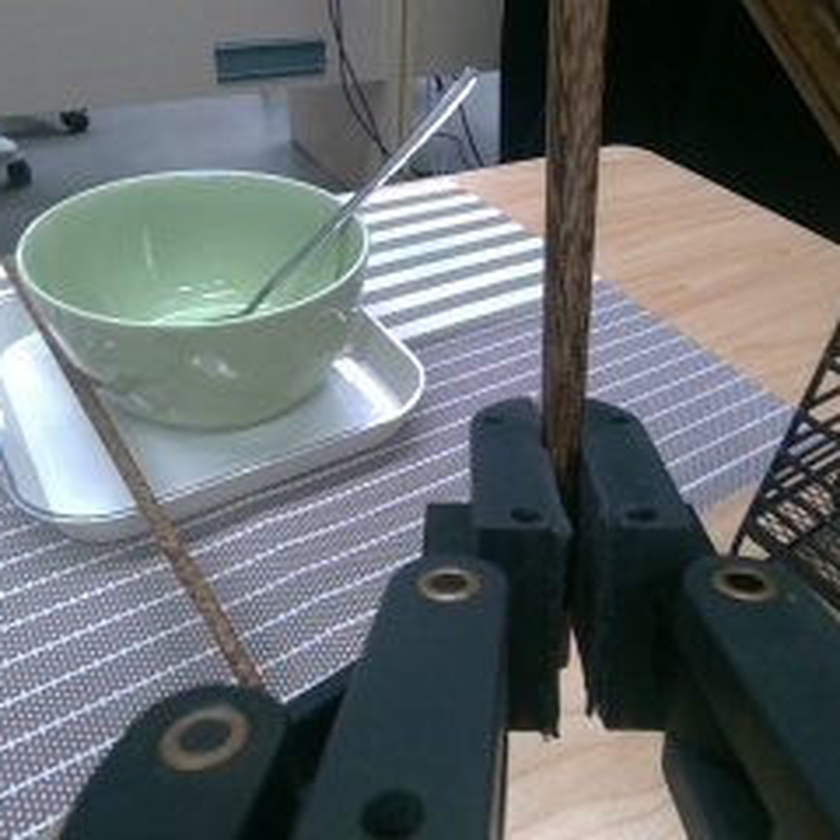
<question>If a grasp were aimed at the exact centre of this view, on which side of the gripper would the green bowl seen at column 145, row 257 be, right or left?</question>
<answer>left</answer>
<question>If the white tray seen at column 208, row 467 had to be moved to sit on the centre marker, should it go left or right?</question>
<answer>right</answer>
